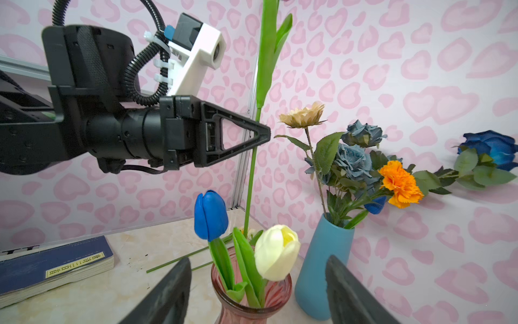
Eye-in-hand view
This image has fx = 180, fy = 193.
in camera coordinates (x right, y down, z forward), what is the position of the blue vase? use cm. 15.8, 15.6, 38.5
